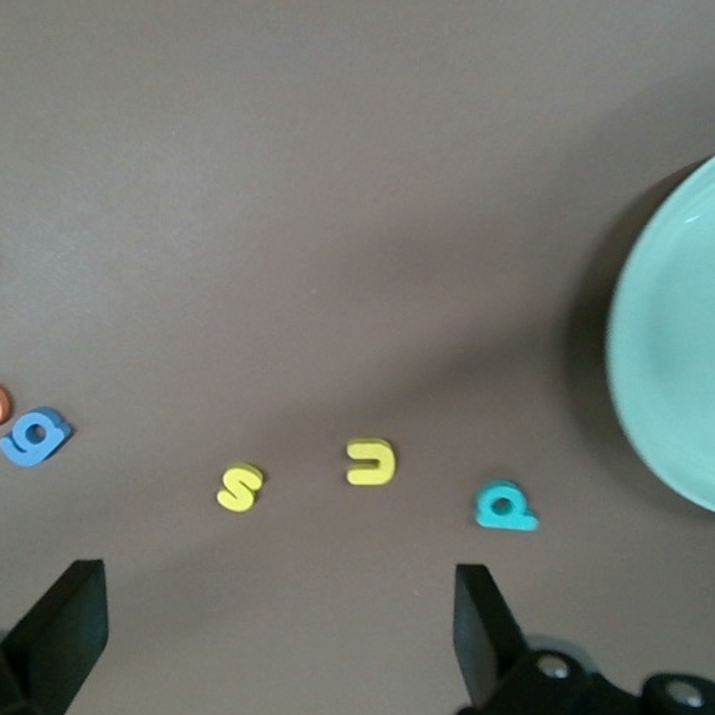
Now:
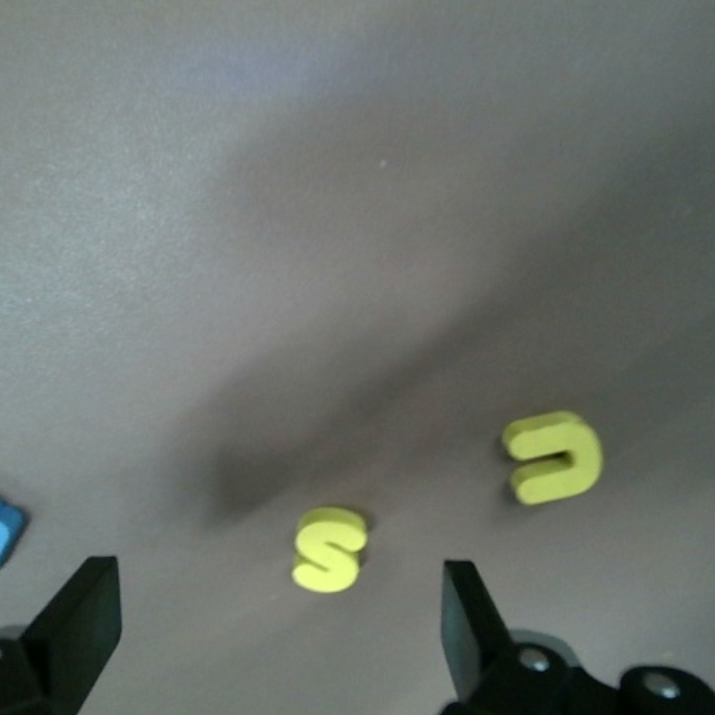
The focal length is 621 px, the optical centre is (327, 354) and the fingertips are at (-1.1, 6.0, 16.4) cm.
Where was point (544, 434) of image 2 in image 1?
[367, 447]
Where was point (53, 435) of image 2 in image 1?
[102, 389]
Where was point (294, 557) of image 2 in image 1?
[220, 486]
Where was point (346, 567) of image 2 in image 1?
[247, 498]
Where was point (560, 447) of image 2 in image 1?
[374, 456]
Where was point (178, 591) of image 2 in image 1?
[149, 493]
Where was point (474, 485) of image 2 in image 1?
[327, 468]
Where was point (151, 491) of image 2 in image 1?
[148, 433]
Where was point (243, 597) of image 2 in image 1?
[186, 504]
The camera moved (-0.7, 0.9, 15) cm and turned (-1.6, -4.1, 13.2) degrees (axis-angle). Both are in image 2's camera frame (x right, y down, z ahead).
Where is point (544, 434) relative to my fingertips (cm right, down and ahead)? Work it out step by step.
Same point in image 1: (367, 447)
Lens distortion: small
Corrected for the turn = (367, 447) rotated by (1.6, 4.1, -13.2) degrees = (430, 413)
Shift in x = 430 - 544 = -114 px
Pixels from centre = 430 - 327 = 103 px
Depth = (focal length * move right - pixels from centre * move ahead) / shift = (621 * (-0.7) - 103 * 15) / (-114) = (-434.7 - 1545) / (-114) = -1979.7 / (-114) = 17.4 cm
Right of the camera = (x - centre x) * depth / focal length = (544 - 327) * 17.4 / 621 = 6.1 cm
Down from the camera = (y - centre y) * depth / focal length = (434 - 354) * 17.4 / 621 = 2.2 cm
From the fingertips = (right, down, depth) - fingertips = (6.1, 2.2, 17.4) - (-1.1, 6.0, 16.4) = (7.2, -3.8, 1.0) cm
Between the fingers? no
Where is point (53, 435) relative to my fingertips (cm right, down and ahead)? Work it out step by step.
Same point in image 1: (102, 389)
Lens distortion: small
Corrected for the turn = (102, 389) rotated by (1.6, 4.1, -13.2) degrees = (163, 415)
Shift in x = 163 - 53 = 110 px
Pixels from centre = 163 - 327 = -164 px
Depth = (focal length * move right - pixels from centre * move ahead) / shift = (621 * (-0.7) - (-164) * 15) / 110 = (-434.7 - (-2460)) / 110 = 2025.3 / 110 = 18.4 cm
Right of the camera = (x - centre x) * depth / focal length = (53 - 327) * 18.4 / 621 = -8.1 cm
Down from the camera = (y - centre y) * depth / focal length = (435 - 354) * 18.4 / 621 = 2.4 cm
From the fingertips = (right, down, depth) - fingertips = (-8.1, 2.4, 18.4) - (-1.1, 6.0, 16.4) = (-7.0, -3.6, 2.0) cm
Between the fingers? no
